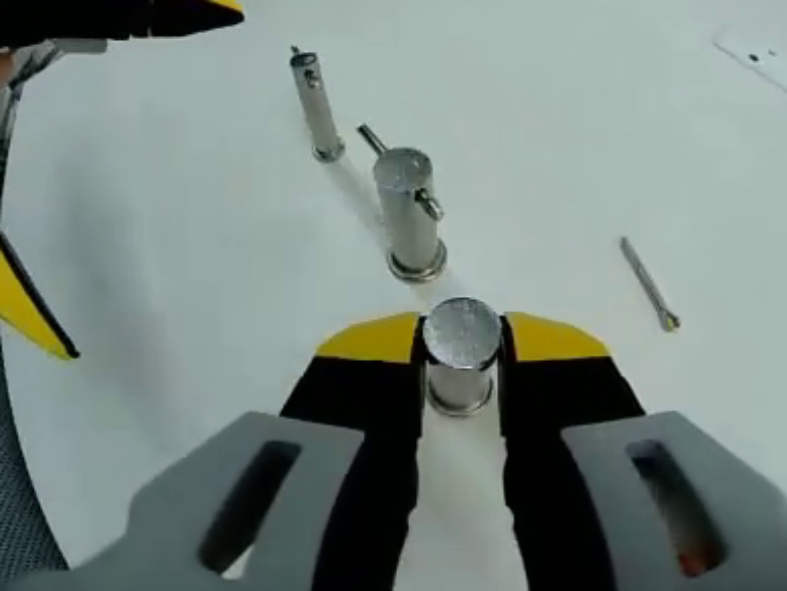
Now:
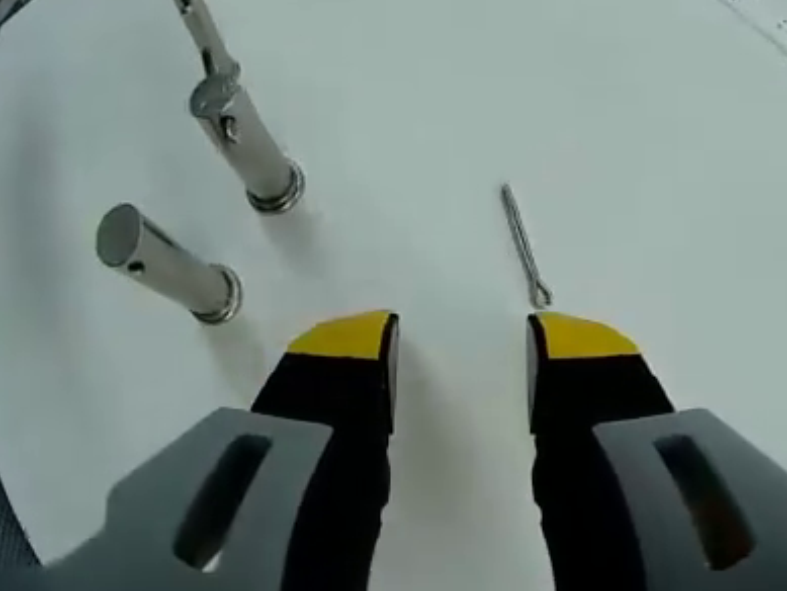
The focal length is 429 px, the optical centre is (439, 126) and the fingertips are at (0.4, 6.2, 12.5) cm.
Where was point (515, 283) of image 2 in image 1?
[644, 313]
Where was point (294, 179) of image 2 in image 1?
[439, 252]
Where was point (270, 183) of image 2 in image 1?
[418, 255]
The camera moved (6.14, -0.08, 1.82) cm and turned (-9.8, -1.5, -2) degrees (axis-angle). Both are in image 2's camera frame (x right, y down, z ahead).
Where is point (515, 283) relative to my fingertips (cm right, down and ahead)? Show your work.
In image 1: (644, 313)
Lens distortion: too large to triangulate
Depth by eye ≈ 15.1 cm
Right of the camera ≈ 2.9 cm
Down from the camera ≈ 5.8 cm
From the fingertips = (right, down, depth) - fingertips = (2.9, 5.8, 15.1) - (0.4, 6.2, 12.5) = (2.5, -0.4, 2.6) cm
Between the fingers? no
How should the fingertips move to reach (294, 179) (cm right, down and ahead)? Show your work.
In image 1: (439, 252)
Lens distortion: small
Corrected for the turn = (439, 252) rotated by (9.8, 1.5, 2) degrees = (447, 176)
Disparity in x = 447 - 294 = 153 px
Pixels from centre = 447 - 439 = 8 px
Depth = (focal length × move right - pixels from centre × move ahead) / disparity = (429 × 6.14 - 8 × 1.82) / 153 = (2634.06 - 14.56) / 153 = 2619.5 / 153 = 17.1 cm
Right of the camera ≈ -6.0 cm
Down from the camera ≈ 2.2 cm
From the fingertips = (right, down, depth) - fingertips = (-6.0, 2.2, 17.1) - (0.4, 6.2, 12.5) = (-6.4, -4.0, 4.6) cm
Between the fingers? no
